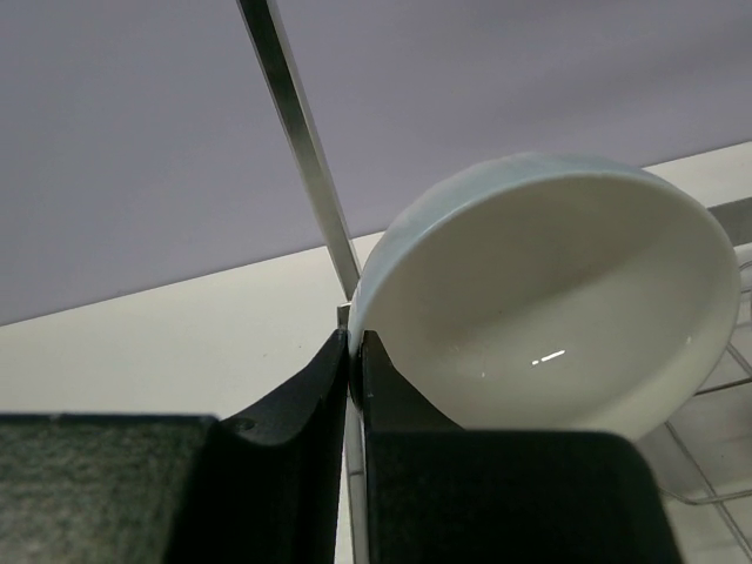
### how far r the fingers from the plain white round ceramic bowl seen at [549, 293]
77 mm

